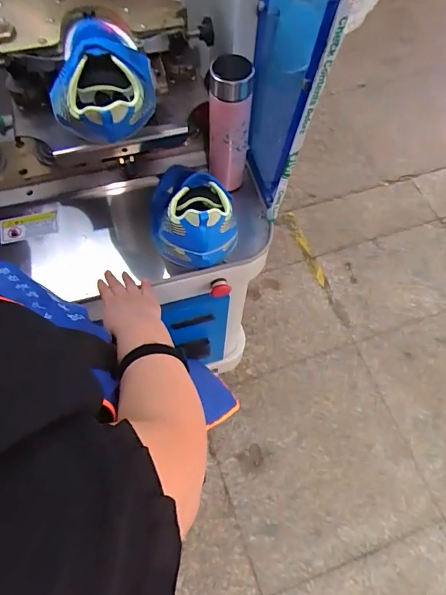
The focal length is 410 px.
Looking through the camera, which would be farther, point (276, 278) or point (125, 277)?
point (276, 278)

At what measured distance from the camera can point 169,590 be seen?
20.0cm

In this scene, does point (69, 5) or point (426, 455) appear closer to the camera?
point (69, 5)

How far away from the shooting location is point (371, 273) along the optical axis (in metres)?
1.589

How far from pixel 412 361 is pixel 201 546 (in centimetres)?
93.5

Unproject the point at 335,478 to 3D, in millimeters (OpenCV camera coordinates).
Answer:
(354, 571, 1280)

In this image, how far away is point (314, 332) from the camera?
150.0 centimetres

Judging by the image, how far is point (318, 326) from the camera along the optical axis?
4.959ft

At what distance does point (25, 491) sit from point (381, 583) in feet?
4.355

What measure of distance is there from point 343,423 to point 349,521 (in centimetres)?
28.8

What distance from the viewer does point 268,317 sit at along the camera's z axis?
4.988 ft

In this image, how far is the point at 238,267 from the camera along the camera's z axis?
70.8 cm

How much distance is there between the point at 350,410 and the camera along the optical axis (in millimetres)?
1383

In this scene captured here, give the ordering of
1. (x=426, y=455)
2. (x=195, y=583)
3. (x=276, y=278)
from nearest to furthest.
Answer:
(x=195, y=583)
(x=426, y=455)
(x=276, y=278)

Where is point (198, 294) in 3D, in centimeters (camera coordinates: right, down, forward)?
(-4.5, -0.6, 74.7)

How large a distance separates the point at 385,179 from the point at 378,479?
1201 mm

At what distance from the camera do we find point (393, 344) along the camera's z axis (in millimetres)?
1476

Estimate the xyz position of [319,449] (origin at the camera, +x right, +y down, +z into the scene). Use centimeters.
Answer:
(31.5, 49.7, 132.5)

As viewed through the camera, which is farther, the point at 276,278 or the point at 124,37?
the point at 276,278

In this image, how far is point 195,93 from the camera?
74.0 cm

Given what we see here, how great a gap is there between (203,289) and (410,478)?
102.9cm

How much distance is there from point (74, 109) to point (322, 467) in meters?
1.215

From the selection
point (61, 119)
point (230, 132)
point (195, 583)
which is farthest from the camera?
point (195, 583)
